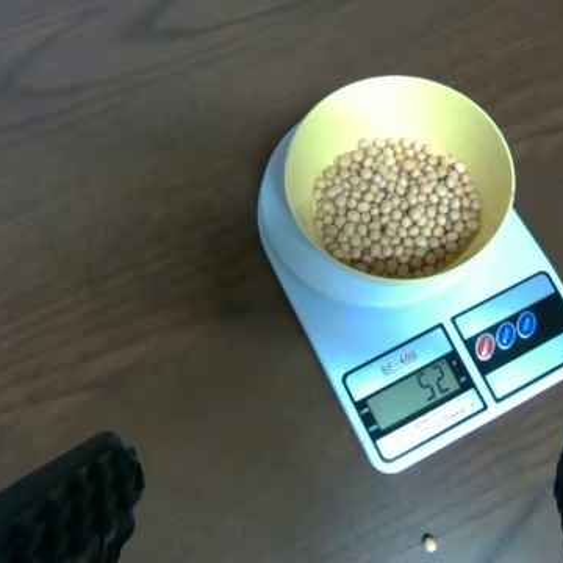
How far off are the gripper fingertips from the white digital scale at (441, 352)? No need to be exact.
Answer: 8 inches
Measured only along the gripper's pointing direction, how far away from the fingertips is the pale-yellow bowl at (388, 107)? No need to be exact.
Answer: 9 inches
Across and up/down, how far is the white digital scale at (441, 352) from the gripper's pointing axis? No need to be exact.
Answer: 2 inches to the right / 4 inches down
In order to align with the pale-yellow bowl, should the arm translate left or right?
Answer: Right
